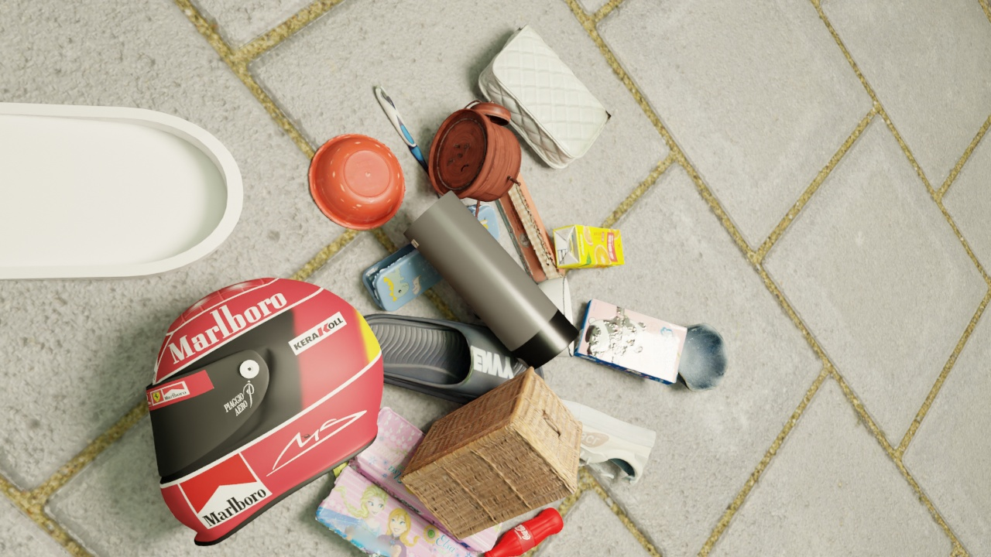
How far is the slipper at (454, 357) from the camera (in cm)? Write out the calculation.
Edge pixels: (380, 347), (525, 368)
Physical span across the view ~ 18.8 cm
Apparent span = sqrt((525 - 380)**2 + (368 - 347)**2) = 147 px
Focal length ~ 710 px
Depth = focal length * physical span / apparent span = 710 * 18.8 / 147 = 90.8 cm
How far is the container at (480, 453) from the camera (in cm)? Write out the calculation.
Edge pixels: (418, 499), (571, 412)
Physical span across the view ~ 21.1 cm
Apparent span = sqrt((571 - 418)**2 + (499 - 412)**2) = 176 px
Depth = focal length * physical span / apparent span = 710 * 21.1 / 176 = 85.1 cm
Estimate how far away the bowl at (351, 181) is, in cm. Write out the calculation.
Edge pixels: (307, 181), (404, 181)
Physical span across the view ~ 12.6 cm
Apparent span = 404 - 307 = 97 px
Depth = focal length * physical span / apparent span = 710 * 12.6 / 97 = 92.2 cm
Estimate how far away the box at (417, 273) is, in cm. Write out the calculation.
Edge pixels: (369, 294), (497, 218)
Physical span across the view ~ 20.1 cm
Apparent span = sqrt((497 - 369)**2 + (294 - 218)**2) = 149 px
Depth = focal length * physical span / apparent span = 710 * 20.1 / 149 = 95.8 cm
